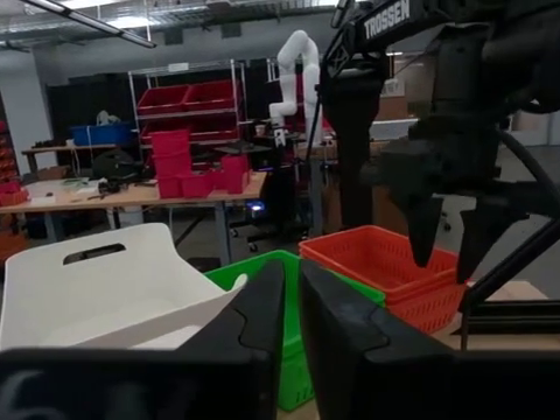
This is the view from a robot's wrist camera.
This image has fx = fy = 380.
In the left-right direction, the orange basket located at (x=366, y=252) is displaced from the claw by 5 inches to the right.
From the hand's current position, the white basket located at (x=125, y=299) is to the left.
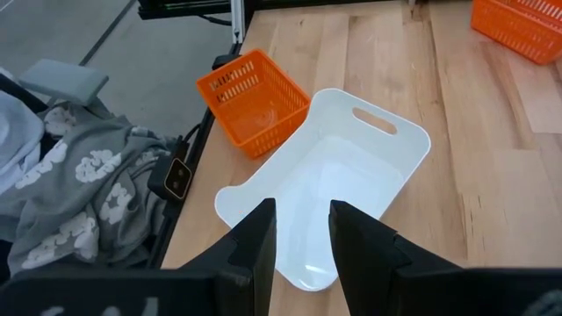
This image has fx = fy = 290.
In the left-right direction, the white basket located at (x=348, y=162) is displaced from the claw by 3 inches to the right.
From the hand's current position, the orange basket located at (x=258, y=104) is to the left.
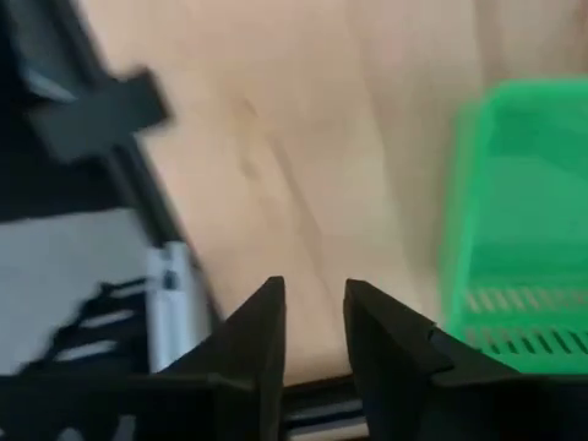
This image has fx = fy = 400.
In the left-right direction, the green basket located at (x=557, y=271) is displaced from the claw by 5 inches to the right.
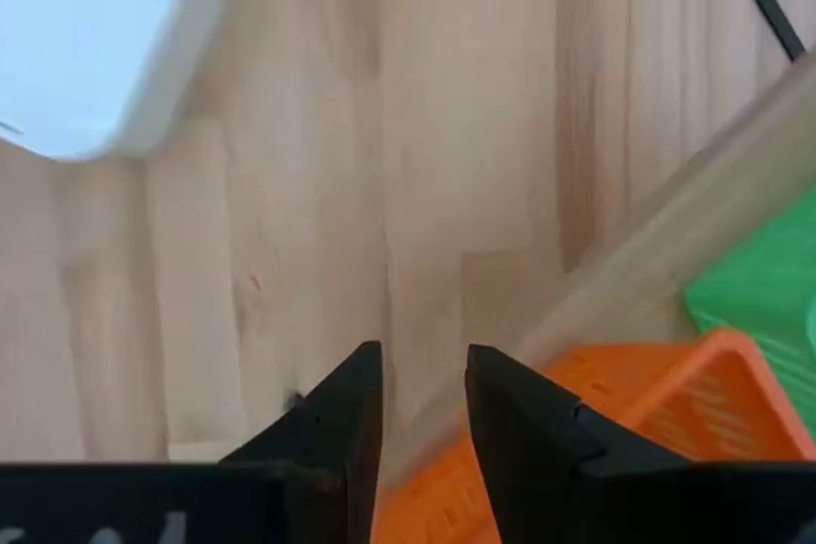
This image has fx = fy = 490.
In the left-right direction, the orange basket located at (x=694, y=393) is displaced from the claw by 3 inches to the right.
